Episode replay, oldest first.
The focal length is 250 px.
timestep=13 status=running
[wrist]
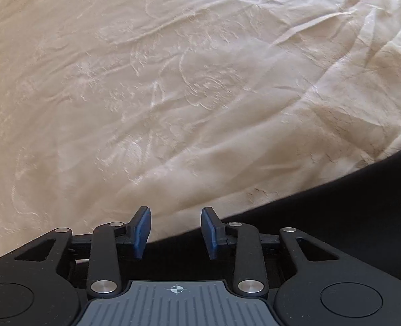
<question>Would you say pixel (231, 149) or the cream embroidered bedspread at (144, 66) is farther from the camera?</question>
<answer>Between pixel (231, 149) and the cream embroidered bedspread at (144, 66), the more distant from the lens is the cream embroidered bedspread at (144, 66).</answer>
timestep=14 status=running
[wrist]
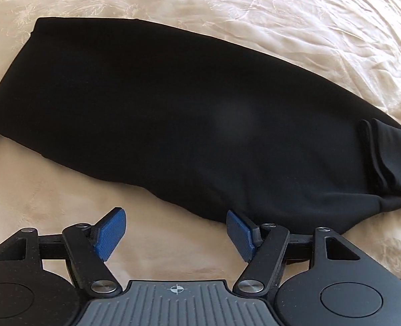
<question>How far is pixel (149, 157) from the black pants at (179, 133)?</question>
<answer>Pixel (149, 157) and the black pants at (179, 133) are 29 mm apart.</answer>
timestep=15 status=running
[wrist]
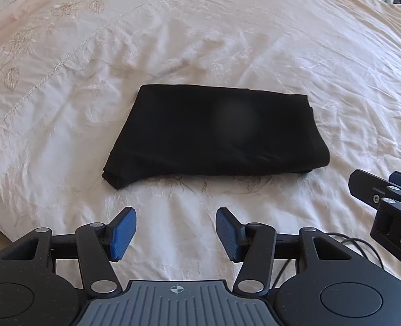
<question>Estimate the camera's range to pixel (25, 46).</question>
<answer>The z-distance from the camera to pixel (25, 46) is 373 mm.</answer>
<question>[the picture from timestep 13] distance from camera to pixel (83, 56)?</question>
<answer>Pixel (83, 56) lies at roughly 274 mm from the camera.</answer>
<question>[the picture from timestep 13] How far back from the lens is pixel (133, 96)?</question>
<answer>Looking through the camera, pixel (133, 96) is about 237 mm away.</answer>
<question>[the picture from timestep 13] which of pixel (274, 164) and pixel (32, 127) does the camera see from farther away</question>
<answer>Looking at pixel (274, 164) and pixel (32, 127), the one further back is pixel (32, 127).</answer>
